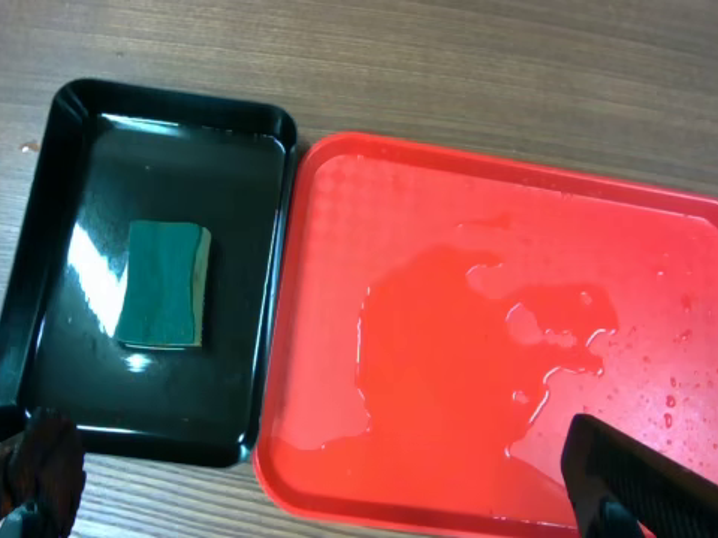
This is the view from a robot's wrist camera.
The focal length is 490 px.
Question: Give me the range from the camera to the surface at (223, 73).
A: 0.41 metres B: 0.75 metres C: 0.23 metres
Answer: A

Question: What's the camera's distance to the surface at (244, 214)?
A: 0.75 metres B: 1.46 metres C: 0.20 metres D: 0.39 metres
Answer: D

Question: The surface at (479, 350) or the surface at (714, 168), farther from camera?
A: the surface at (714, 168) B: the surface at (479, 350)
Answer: A

